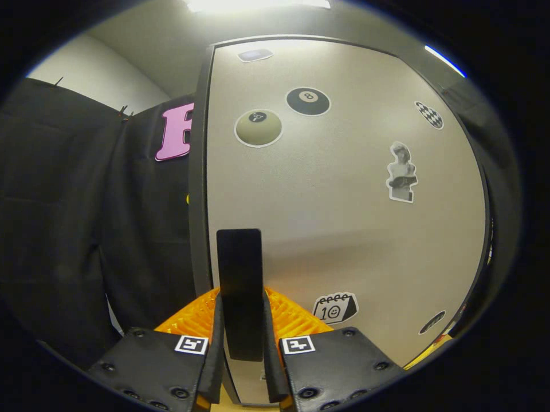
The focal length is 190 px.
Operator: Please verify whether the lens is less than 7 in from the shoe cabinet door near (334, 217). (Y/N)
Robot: Y.
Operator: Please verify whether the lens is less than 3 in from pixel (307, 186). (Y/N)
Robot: N.
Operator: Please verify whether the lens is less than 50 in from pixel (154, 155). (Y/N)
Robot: Y.
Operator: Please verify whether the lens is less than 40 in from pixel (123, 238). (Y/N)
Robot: Y.
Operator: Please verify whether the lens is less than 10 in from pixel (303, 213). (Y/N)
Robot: Y.
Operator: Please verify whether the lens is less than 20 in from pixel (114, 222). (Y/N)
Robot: N.
